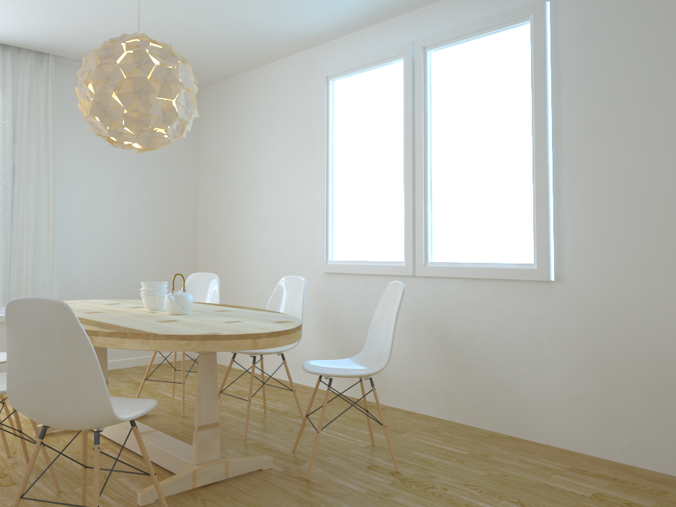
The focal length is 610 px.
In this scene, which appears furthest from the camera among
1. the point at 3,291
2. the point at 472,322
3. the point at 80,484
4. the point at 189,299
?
the point at 3,291

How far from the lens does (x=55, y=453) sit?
3253 millimetres

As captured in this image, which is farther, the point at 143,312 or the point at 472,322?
the point at 472,322

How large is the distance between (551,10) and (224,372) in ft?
12.7

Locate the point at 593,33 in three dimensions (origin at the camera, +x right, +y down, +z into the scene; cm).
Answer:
(136, -117, 322)

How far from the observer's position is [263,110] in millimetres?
5357

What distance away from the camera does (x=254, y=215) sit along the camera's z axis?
17.8 ft

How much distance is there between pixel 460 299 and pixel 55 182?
3503 mm

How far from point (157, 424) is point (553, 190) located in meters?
2.72

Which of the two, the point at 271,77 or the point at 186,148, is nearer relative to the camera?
the point at 271,77

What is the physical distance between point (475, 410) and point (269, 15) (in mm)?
2953

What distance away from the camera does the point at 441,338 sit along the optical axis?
156 inches

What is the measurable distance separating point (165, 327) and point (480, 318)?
1939 millimetres

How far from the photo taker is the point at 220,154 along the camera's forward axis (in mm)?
5854

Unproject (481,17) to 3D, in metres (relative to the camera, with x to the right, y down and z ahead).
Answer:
(0.89, -1.46, 3.72)

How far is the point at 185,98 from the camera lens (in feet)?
10.5

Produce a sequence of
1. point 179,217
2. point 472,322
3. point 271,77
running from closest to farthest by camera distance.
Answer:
1. point 472,322
2. point 271,77
3. point 179,217

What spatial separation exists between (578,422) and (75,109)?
4610 millimetres

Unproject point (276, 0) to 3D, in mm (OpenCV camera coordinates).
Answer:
(-406, -1661, 3942)

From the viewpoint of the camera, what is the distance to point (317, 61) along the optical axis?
4833mm

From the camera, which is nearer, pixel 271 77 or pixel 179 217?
pixel 271 77

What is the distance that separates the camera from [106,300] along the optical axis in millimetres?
4097

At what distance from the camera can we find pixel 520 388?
3.55m
